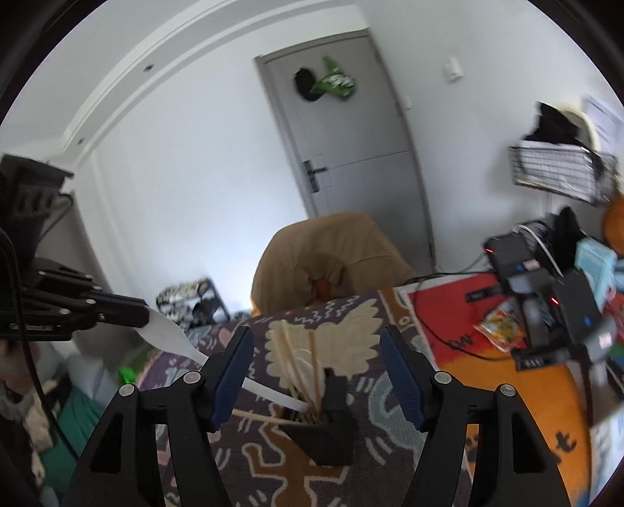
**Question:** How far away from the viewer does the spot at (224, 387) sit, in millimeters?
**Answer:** About 72 millimeters.

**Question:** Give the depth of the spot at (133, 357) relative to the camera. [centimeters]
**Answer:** Estimated at 200.4 centimeters.

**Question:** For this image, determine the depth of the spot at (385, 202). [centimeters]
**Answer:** It's about 161.0 centimeters away.

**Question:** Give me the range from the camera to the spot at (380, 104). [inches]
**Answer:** Approximately 51.6 inches.

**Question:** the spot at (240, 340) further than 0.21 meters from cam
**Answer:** nope

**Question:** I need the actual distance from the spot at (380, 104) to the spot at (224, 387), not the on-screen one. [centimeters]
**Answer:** Best guess: 175.5 centimeters.

